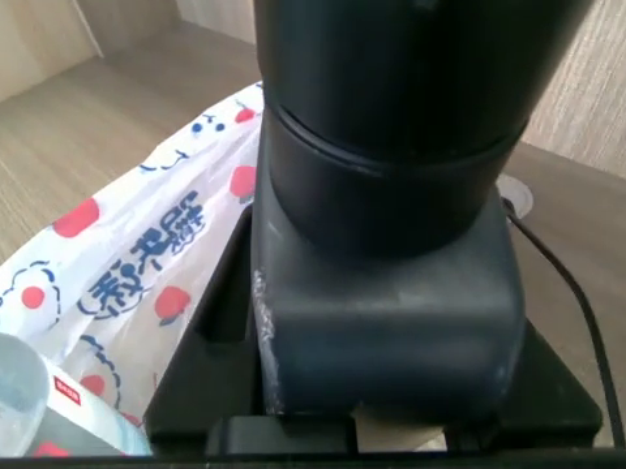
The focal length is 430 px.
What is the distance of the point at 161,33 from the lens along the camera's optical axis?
0.629 metres

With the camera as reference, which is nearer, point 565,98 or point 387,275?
point 387,275

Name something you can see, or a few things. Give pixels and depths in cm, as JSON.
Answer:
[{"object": "bag", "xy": [146, 248], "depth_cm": 26.7}, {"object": "black bottle", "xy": [389, 235], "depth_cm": 6.4}]

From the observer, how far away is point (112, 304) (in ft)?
0.870

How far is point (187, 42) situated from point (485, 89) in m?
0.689

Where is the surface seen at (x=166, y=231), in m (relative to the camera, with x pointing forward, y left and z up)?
(0.274, 0.095, 0.002)

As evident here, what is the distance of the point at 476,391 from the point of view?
0.225 feet

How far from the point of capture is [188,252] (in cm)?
30.0

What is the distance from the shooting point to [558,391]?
0.075 metres

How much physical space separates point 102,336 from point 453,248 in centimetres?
26.1

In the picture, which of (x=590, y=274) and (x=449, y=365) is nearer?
(x=449, y=365)

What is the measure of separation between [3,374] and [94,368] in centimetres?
16.1

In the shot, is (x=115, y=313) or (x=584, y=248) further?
(x=584, y=248)

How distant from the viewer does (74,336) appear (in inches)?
9.95

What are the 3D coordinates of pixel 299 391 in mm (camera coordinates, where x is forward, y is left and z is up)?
(67, 2, -25)

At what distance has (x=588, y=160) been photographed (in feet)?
1.114

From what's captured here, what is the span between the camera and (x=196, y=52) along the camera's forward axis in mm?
619

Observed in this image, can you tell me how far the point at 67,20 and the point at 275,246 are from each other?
0.644 m
